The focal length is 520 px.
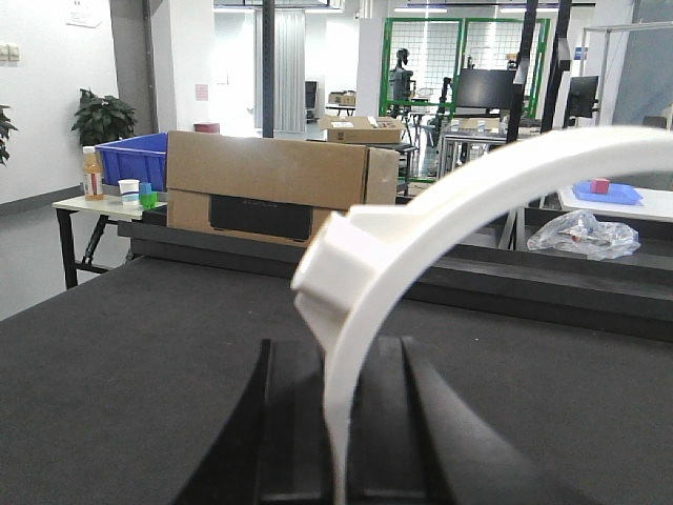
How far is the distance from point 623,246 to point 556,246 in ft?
0.570

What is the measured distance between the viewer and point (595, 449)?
623mm

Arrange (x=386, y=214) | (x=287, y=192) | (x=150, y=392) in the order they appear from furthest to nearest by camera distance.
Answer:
1. (x=287, y=192)
2. (x=150, y=392)
3. (x=386, y=214)

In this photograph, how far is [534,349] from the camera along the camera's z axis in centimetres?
84.2

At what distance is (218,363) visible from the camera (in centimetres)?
78.1

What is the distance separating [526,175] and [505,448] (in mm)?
42

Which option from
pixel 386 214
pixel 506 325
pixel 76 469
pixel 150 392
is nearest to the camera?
pixel 386 214

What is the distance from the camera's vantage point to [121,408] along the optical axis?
2.214ft

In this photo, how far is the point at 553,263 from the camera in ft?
3.802

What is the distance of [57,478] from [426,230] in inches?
24.52

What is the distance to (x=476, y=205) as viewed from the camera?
8.4 cm

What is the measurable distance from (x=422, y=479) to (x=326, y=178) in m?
0.972

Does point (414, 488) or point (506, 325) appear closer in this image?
point (414, 488)

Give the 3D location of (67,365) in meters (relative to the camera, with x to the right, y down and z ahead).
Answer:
(-0.392, 0.189, 0.770)

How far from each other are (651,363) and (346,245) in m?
0.891

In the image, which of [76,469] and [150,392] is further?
[150,392]

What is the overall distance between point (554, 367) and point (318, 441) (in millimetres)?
802

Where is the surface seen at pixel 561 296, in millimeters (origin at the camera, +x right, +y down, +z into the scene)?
(391, 103, 909)

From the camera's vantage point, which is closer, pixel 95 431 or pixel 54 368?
pixel 95 431

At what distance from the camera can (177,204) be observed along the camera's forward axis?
1166mm

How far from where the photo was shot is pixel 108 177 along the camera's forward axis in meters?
1.912

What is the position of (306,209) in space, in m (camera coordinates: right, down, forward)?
(-0.059, -0.055, 1.066)

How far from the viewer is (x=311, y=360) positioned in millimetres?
102
